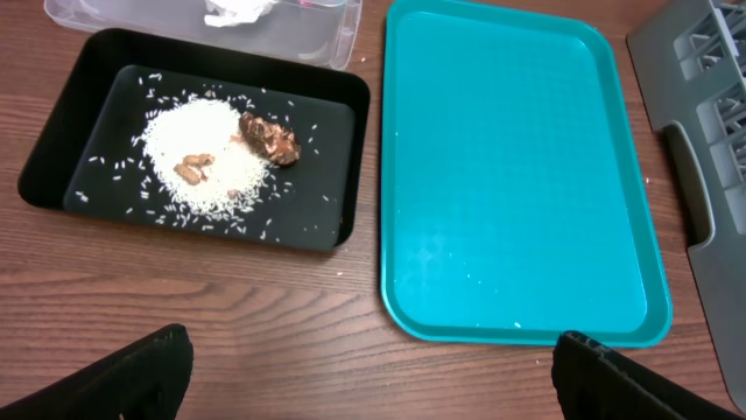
axial distance tip to the black tray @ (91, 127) ... 283 millimetres.
remaining fingertip advance to the small brown food scrap @ (271, 139) ... 285 millimetres.
left/right shift for the black tray ... Left by 268 millimetres.
